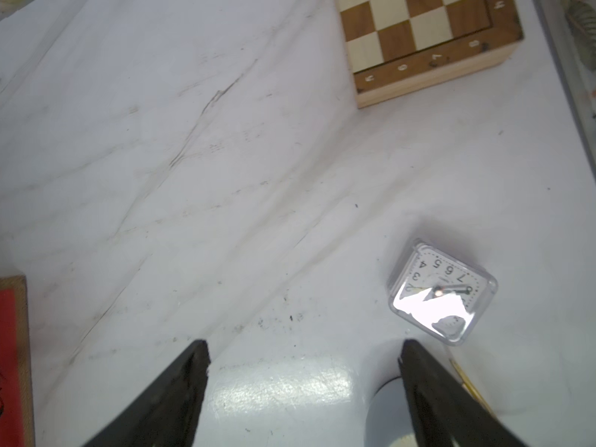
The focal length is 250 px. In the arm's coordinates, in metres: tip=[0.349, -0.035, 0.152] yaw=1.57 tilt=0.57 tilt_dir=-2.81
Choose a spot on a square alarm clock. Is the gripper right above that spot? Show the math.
Square alarm clock: at (442, 291)
Going straight down, the gripper lands at: (336, 284)
Gap right in the image ≈ 0.082 m
Gap up in the image ≈ 0.004 m
Image right, in the arm's axes = (cos(yaw), sin(yaw)) = (cos(1.57), sin(1.57)) = (0.001, 1.000)
Image up, in the arm's axes = (-sin(yaw), cos(yaw)) = (-1.000, 0.001)
Move = gap right * image right + gap up * image up = 0.082 * (0.001, 1.000) + 0.004 * (-1.000, 0.001) = (-0.004, 0.082) m
Target = tip + move = (0.349, -0.035) + (-0.004, 0.082) = (0.345, 0.047) m
Distance to move = sqrt((-0.004)^2 + 0.082^2) = 0.082 m
Lined up (within 0.02 m)? 0.082 >= 0.02, so no
